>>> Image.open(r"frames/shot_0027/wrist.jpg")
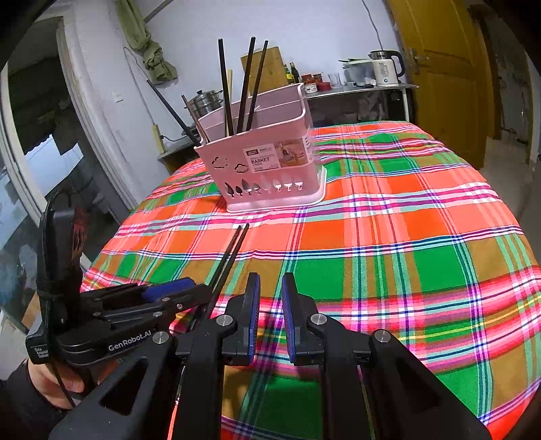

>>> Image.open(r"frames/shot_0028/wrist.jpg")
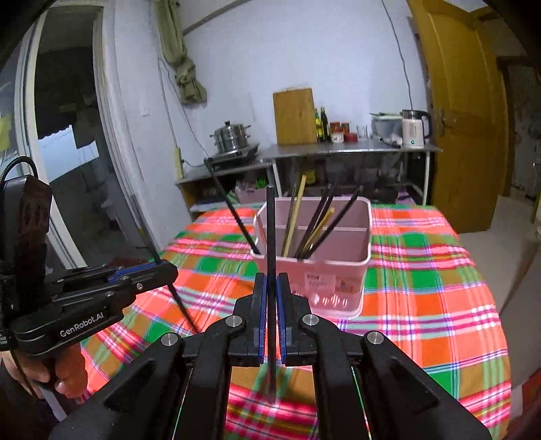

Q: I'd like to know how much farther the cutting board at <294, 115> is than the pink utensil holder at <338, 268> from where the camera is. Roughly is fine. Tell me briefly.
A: 120 cm more distance.
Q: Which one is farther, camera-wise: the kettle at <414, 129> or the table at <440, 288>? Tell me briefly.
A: Farther: the kettle
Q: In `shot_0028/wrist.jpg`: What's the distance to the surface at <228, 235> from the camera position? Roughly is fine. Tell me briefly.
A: Around 53 cm.
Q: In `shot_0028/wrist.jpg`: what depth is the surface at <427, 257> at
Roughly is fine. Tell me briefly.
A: Close to 30 cm.
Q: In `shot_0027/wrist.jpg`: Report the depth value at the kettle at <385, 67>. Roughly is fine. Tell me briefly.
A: About 79 cm from the camera.
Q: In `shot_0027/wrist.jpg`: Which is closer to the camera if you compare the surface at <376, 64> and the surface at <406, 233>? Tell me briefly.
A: Should be the surface at <406, 233>.
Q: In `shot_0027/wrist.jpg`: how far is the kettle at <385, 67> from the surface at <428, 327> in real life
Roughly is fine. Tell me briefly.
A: About 132 cm.
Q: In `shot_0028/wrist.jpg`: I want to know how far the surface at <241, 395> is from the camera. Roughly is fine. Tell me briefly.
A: 19 cm from the camera.
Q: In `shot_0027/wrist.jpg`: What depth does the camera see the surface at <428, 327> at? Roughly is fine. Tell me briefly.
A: Estimated at 10 cm.
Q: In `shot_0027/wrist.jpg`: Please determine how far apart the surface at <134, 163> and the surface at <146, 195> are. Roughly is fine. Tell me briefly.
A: 25 cm or so.
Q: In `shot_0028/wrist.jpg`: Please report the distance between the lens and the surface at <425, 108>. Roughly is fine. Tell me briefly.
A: It's about 110 cm away.
